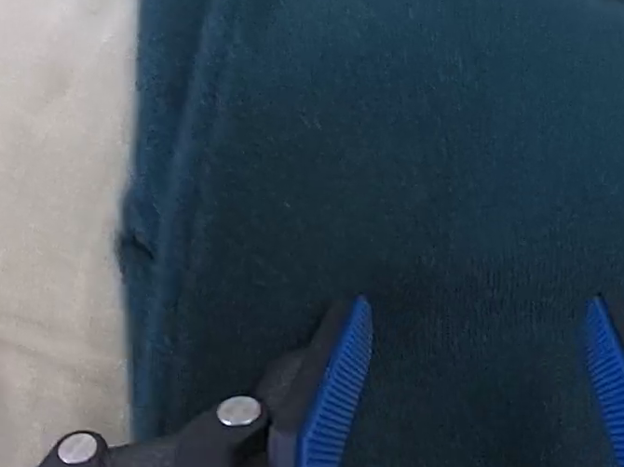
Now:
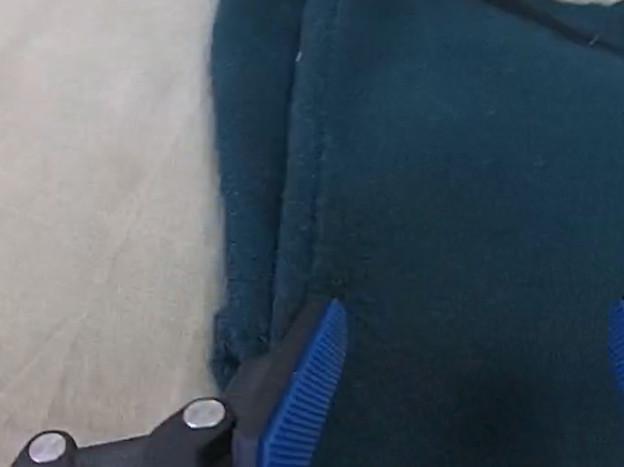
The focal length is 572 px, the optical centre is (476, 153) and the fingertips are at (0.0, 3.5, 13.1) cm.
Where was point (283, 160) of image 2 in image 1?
[193, 54]
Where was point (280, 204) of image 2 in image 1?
[186, 86]
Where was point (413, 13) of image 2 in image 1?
out of view
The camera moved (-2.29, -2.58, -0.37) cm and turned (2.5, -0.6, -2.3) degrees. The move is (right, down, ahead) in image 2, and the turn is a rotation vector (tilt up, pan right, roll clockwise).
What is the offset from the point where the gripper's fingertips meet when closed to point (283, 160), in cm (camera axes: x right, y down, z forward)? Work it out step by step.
Same point in image 1: (193, 54)
Lens distortion: too large to triangulate
Depth ~ 14.9 cm
Right of the camera ~ -5.2 cm
Down from the camera ~ 0.2 cm
From the fingertips = (right, down, depth) - fingertips = (-5.2, 0.2, 14.9) - (0.0, 3.5, 13.1) = (-5.2, -3.3, 1.8) cm
Would the fingertips close on that exact spot? no
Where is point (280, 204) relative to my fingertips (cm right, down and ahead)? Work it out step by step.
Same point in image 1: (186, 86)
Lens distortion: too large to triangulate
Depth ~ 14.0 cm
Right of the camera ~ -5.0 cm
Down from the camera ~ 1.3 cm
From the fingertips = (right, down, depth) - fingertips = (-5.0, 1.3, 14.0) - (0.0, 3.5, 13.1) = (-5.0, -2.2, 0.9) cm
Would the fingertips close on that exact spot? no
